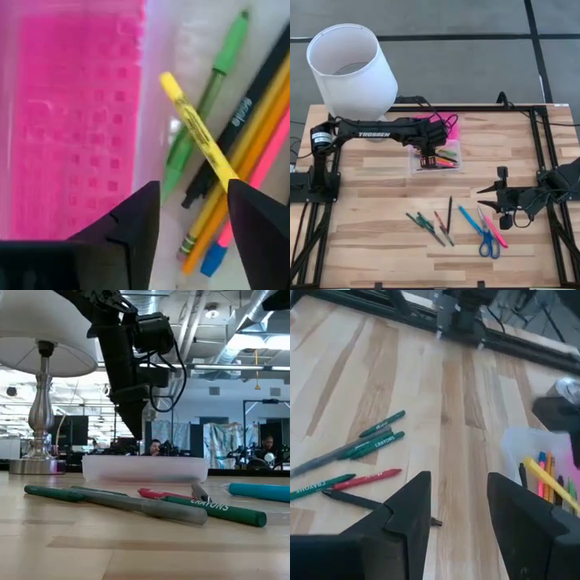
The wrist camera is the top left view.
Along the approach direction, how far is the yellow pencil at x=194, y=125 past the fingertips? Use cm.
About 6.4 cm
